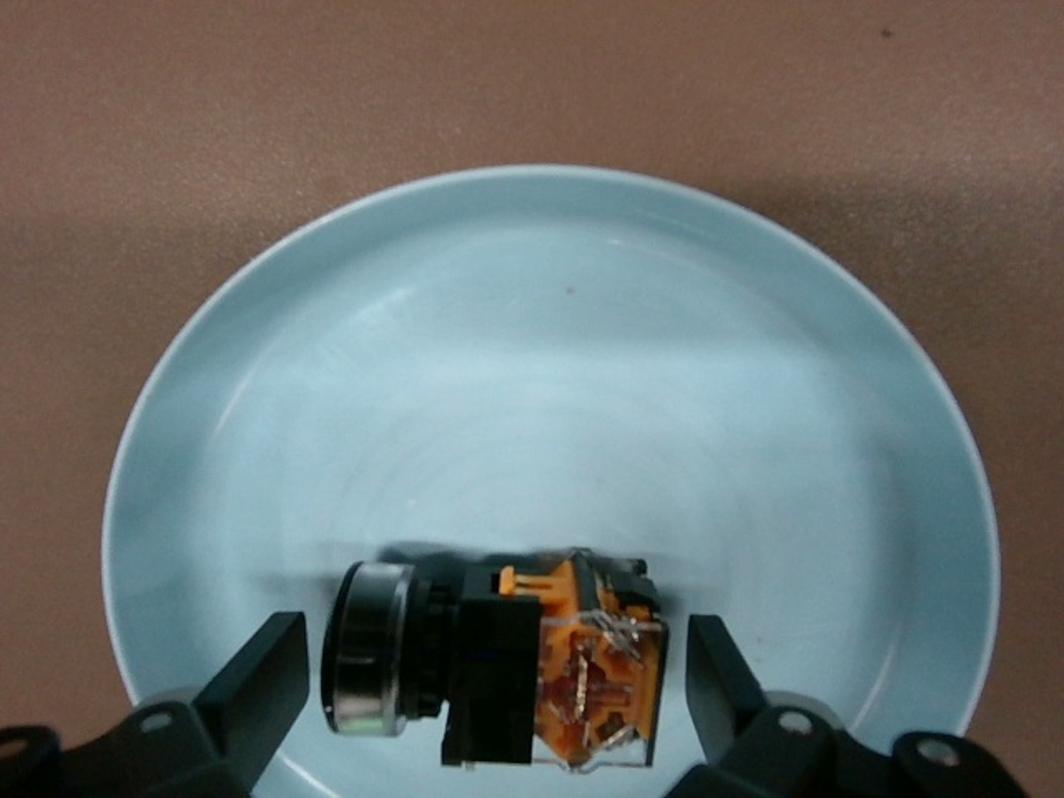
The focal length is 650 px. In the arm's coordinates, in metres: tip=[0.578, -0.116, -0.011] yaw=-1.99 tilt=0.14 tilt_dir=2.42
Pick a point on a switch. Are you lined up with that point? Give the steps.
Switch: at (499, 664)
Going straight down, the gripper lands at: (496, 649)
Offset right in the image ≈ 0.005 m
Offset up in the image ≈ 0.019 m (measured parallel to the ground, though from here the point appears below the landing spot)
Image right, in the arm's axes = (cos(yaw), sin(yaw)) = (cos(-1.99), sin(-1.99)) = (-0.407, -0.913)
Image up, in the arm's axes = (-sin(yaw), cos(yaw)) = (0.913, -0.407)
Move = offset right × image right + offset up × image up = 0.005 × (-0.407, -0.913) + 0.019 × (0.913, -0.407) = (0.015, -0.012) m
Goal = tip + move = (0.578, -0.116) + (0.015, -0.012) = (0.593, -0.128) m
Distance to move = √(0.015² + (-0.012)²) = 0.019 m
Lined up (within 0.02 m)? 0.019 < 0.02, so yes
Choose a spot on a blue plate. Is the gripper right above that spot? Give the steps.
Blue plate: at (551, 331)
Going straight down, the gripper lands at: (496, 649)
Offset right in the image ≈ 0.015 m
Offset up in the image ≈ 0.082 m
Image right, in the arm's axes = (cos(yaw), sin(yaw)) = (cos(-1.99), sin(-1.99)) = (-0.407, -0.913)
Image up, in the arm's axes = (-sin(yaw), cos(yaw)) = (0.913, -0.407)
Move = offset right × image right + offset up × image up = 0.015 × (-0.407, -0.913) + 0.082 × (0.913, -0.407) = (0.069, -0.047) m
Goal = tip + move = (0.578, -0.116) + (0.069, -0.047) = (0.647, -0.163) m
Distance to move = √(0.069² + (-0.047)²) = 0.083 m
Lined up (within 0.02 m)? 0.083 ≥ 0.02, so no
